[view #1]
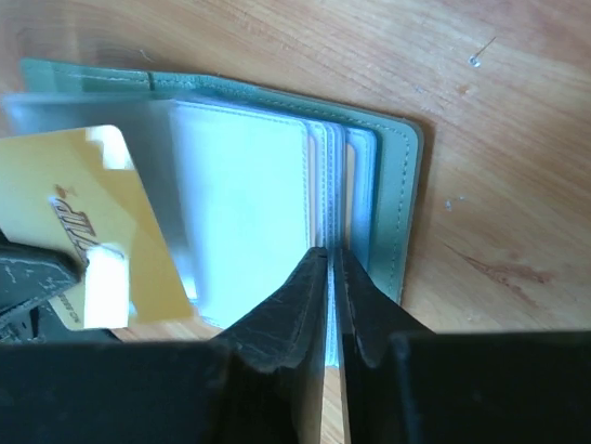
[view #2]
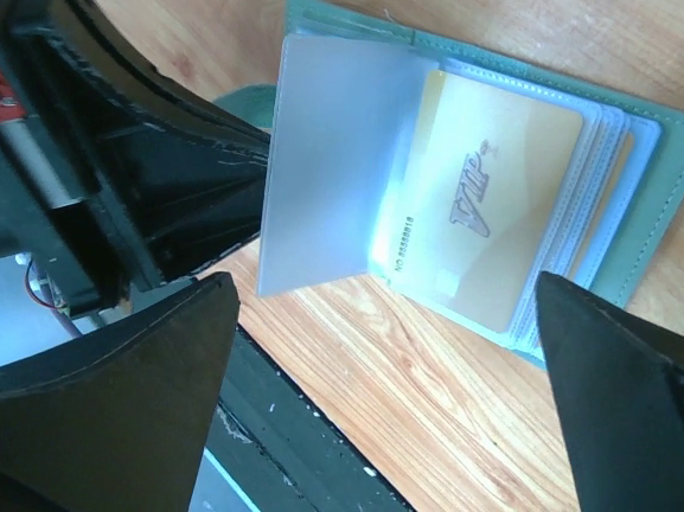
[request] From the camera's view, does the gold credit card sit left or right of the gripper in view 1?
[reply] left
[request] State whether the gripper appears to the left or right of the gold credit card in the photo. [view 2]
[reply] left
